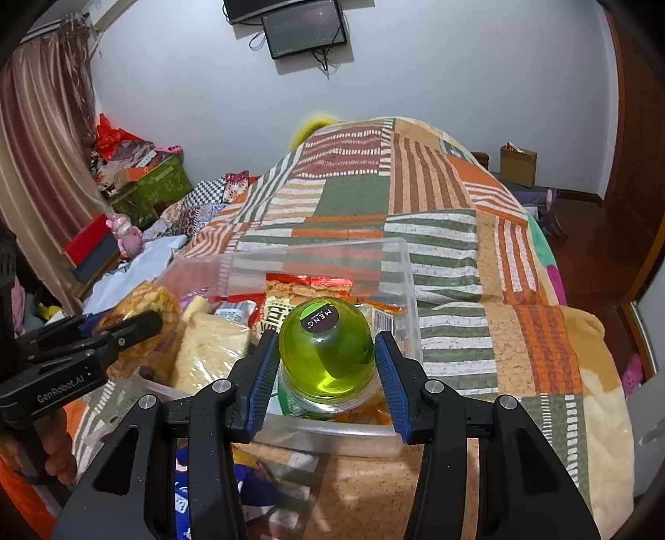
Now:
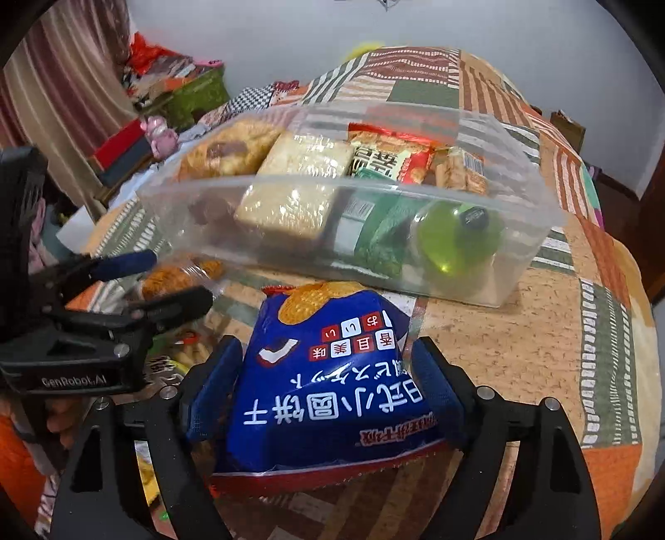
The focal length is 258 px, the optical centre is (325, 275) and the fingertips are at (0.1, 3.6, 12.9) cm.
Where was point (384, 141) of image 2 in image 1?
[296, 293]
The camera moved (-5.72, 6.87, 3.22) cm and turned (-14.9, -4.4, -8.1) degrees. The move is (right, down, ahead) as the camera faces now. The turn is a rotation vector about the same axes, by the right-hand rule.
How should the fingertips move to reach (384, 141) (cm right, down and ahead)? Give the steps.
In image 1: (296, 293)
Lens distortion: too large to triangulate
Depth ≈ 19.4 cm
Right of the camera ≈ 5.0 cm
Down from the camera ≈ -11.4 cm
From the fingertips = (right, down, depth) - fingertips = (5.0, -11.4, 19.4) - (0.1, 3.6, 12.9) = (4.9, -15.0, 6.5) cm
Between the fingers? no
